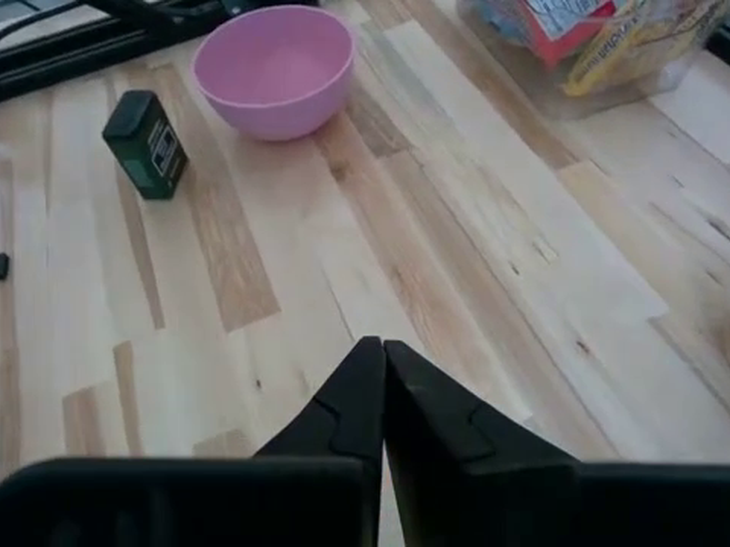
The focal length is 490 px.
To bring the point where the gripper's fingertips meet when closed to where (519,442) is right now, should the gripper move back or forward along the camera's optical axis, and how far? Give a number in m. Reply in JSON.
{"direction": "back", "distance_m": 0.047}

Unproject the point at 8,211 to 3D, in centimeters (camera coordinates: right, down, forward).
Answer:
(-34.9, -6.0, 46.1)

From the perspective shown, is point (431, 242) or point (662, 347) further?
point (431, 242)

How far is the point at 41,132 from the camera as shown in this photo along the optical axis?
1.707 ft

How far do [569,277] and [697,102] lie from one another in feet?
0.794

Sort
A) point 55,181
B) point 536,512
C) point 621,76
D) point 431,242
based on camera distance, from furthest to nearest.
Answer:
point 55,181 → point 621,76 → point 431,242 → point 536,512

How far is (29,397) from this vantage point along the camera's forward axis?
1.176ft

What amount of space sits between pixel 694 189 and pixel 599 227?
91mm

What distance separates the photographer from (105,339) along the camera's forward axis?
15.01 inches

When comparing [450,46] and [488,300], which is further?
[450,46]

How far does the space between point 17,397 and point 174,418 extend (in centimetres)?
13.0

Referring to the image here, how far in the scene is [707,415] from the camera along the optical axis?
0.327 meters

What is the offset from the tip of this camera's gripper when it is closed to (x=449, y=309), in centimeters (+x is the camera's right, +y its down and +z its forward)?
(5.9, 0.8, 26.9)

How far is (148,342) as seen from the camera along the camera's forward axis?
37.8cm

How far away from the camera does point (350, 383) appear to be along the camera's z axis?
0.080 m

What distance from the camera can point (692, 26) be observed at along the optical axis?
41.9 cm

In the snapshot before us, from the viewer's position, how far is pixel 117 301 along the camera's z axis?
0.399m

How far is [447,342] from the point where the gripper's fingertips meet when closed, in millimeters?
262

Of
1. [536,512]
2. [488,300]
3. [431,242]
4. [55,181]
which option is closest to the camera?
[536,512]

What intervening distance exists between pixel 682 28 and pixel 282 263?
379 mm

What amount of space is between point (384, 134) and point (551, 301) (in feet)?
0.737

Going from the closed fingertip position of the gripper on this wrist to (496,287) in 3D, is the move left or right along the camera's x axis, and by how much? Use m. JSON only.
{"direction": "right", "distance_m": 0.096}

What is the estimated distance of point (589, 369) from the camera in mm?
347

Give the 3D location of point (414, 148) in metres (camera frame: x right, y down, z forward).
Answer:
(0.046, -0.118, 0.470)

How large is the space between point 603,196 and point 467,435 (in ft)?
1.362

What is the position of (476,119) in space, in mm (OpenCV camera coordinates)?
(107, -149, 485)

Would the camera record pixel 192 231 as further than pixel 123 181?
No
